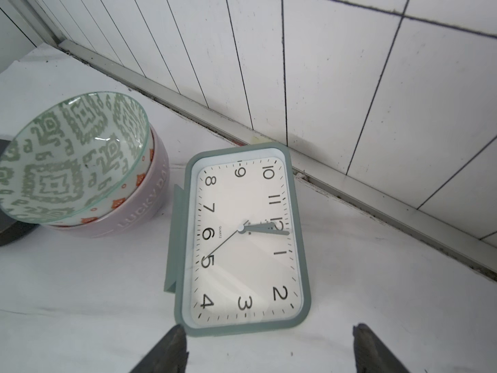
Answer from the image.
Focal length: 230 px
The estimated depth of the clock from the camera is 0.180 metres.
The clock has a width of 0.105 metres.
